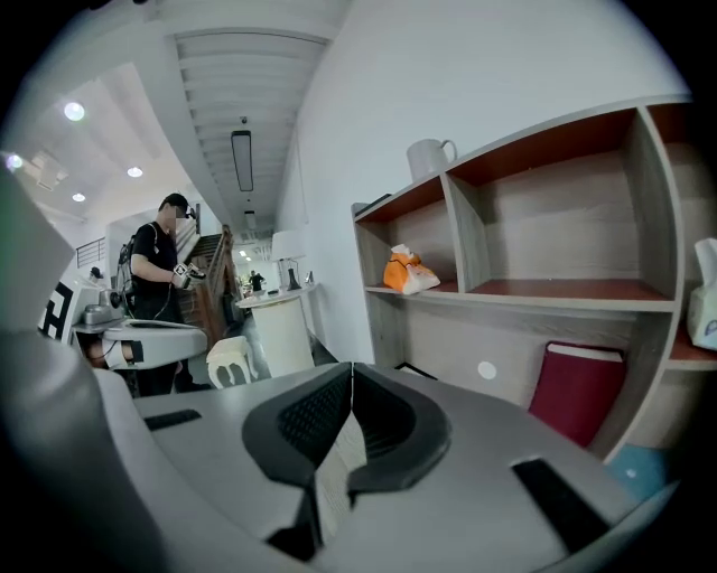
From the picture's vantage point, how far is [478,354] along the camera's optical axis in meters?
0.352

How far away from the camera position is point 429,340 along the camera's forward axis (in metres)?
0.490

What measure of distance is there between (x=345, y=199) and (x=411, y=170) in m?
0.516

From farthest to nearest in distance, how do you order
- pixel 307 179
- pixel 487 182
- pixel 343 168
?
pixel 307 179 → pixel 343 168 → pixel 487 182

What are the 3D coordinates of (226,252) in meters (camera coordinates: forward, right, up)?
(3.423, -3.095, 0.744)

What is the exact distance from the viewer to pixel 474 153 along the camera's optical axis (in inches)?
7.08

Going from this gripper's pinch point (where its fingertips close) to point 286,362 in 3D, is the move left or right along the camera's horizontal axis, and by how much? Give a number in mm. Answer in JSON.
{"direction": "left", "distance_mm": 423}

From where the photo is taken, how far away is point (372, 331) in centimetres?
53.9

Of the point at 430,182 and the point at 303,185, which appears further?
the point at 303,185

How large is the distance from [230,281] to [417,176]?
14.142ft

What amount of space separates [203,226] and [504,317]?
5.654 meters

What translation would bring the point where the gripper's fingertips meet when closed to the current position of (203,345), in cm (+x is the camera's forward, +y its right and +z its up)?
(3.0, -15.5, -1.2)

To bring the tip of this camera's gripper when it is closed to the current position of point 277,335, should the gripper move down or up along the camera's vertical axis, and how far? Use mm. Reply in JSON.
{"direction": "down", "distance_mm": 244}

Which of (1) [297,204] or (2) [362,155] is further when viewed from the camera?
(1) [297,204]

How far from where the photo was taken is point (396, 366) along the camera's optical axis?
59.0cm

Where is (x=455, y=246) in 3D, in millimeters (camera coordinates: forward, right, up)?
(249, 159, 60)

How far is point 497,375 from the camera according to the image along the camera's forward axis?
0.307 m

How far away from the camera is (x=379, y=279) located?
544 mm

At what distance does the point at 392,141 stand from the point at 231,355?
1442 millimetres

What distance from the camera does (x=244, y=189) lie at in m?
2.043

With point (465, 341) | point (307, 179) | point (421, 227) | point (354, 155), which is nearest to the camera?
point (465, 341)

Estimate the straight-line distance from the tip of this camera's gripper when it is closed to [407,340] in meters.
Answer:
0.531

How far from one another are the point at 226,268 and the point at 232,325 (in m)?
1.389

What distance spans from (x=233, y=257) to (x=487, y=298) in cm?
473.6

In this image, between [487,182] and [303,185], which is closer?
[487,182]

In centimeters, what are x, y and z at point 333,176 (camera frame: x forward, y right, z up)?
(84.7, -13.2, 59.8)

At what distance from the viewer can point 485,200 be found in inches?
11.22
